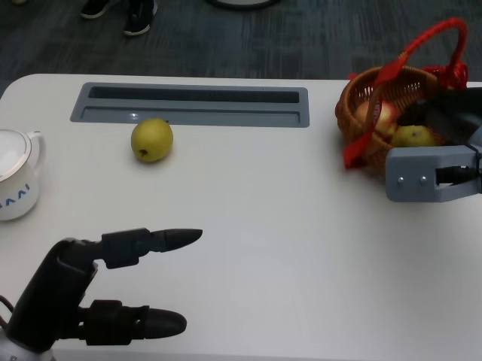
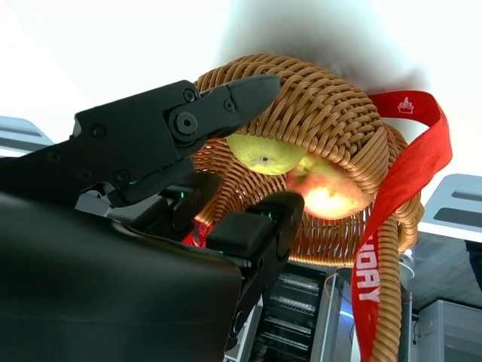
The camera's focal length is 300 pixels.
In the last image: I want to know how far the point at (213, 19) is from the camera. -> Approximately 20.2 cm.
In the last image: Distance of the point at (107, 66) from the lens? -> Approximately 26.9 cm.
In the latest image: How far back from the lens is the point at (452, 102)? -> Approximately 20.6 cm.
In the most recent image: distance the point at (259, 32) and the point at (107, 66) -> Approximately 15.2 cm.
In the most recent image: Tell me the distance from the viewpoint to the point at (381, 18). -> Approximately 17.4 cm.
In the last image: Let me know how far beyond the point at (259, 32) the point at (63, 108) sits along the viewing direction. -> Approximately 14.8 cm.
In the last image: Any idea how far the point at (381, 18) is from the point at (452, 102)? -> Approximately 8.3 cm.
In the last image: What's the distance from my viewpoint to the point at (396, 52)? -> Approximately 18.8 cm.
